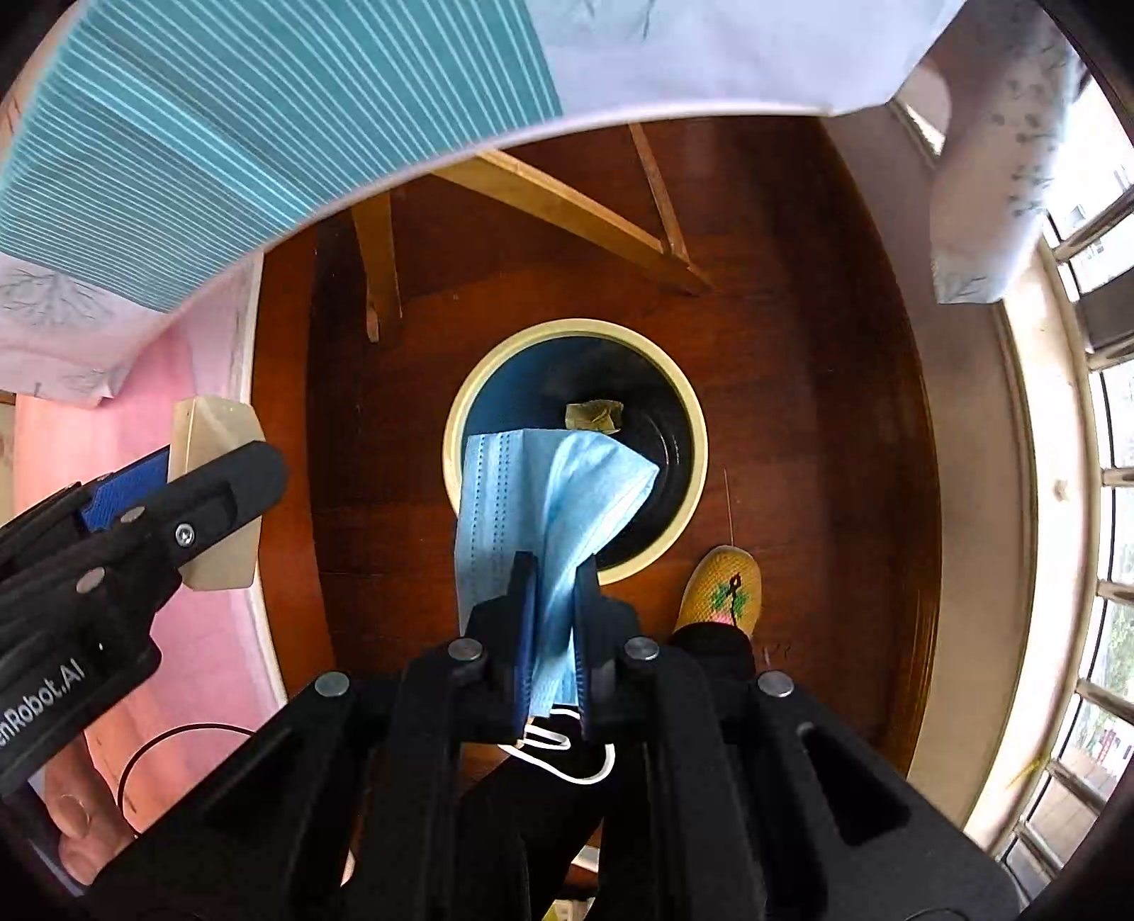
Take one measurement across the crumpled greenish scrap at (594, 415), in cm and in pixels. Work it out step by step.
Actual span ≈ 7.8 cm
Edge pixels: (565, 411), (621, 419)
Apparent span = √((621 - 565)² + (419 - 411)²) = 57 px
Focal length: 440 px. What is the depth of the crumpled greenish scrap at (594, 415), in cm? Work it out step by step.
Depth = focal length · actual span / apparent span = 440 · 7.8 / 57 = 60.2 cm
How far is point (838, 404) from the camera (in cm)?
55.5
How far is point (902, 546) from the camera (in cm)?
51.2
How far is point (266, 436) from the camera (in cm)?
50.9
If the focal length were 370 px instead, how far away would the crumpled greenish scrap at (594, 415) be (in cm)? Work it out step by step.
Depth = focal length · actual span / apparent span = 370 · 7.8 / 57 = 50.6 cm
